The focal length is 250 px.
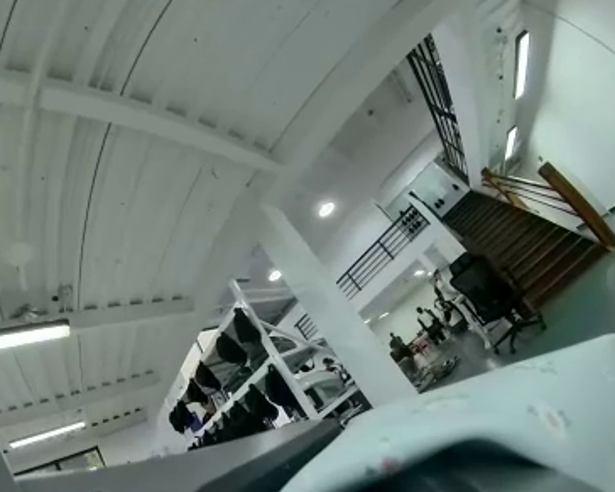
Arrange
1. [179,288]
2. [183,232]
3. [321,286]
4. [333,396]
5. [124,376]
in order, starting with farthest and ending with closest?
1. [124,376]
2. [179,288]
3. [183,232]
4. [321,286]
5. [333,396]

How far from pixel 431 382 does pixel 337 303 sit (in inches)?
98.26

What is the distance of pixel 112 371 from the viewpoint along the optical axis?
2996 mm

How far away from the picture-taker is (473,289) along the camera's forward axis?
248.6 centimetres

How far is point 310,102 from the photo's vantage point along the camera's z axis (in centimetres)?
198.9

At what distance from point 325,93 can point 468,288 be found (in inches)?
95.90

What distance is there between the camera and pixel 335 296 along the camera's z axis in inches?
70.76

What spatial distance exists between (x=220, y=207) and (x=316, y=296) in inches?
49.38

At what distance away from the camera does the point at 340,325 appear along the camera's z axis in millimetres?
1670

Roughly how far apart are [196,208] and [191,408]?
6.094 feet

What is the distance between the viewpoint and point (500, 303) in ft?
7.205

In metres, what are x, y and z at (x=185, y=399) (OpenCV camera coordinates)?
(-1.186, 1.364, 2.028)

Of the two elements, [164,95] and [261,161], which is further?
[261,161]

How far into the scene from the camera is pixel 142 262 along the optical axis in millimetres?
2254

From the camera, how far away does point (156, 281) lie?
8.218 ft

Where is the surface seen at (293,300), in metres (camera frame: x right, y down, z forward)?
(-0.120, 0.429, 2.033)

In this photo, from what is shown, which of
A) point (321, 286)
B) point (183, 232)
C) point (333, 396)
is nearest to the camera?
point (333, 396)

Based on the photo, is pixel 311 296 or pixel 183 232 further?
pixel 183 232

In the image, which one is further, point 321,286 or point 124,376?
point 124,376

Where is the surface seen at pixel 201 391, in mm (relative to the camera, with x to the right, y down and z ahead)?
(-907, 1152, 1849)

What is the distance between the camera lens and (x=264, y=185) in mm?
2219

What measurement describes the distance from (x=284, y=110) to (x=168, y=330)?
2996 millimetres

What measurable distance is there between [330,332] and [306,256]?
2.073 feet
